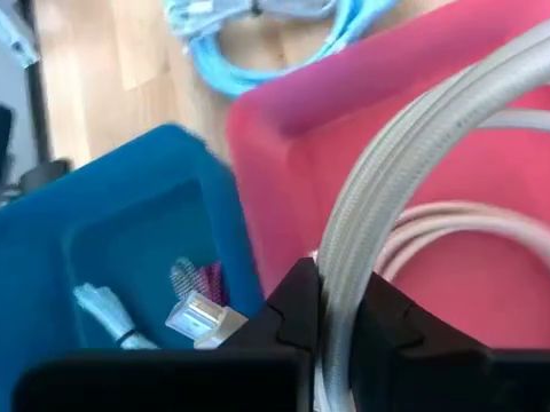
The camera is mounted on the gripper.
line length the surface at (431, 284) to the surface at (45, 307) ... 0.282 m
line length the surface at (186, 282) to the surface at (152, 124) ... 0.135 m
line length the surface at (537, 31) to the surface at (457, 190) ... 0.164 m
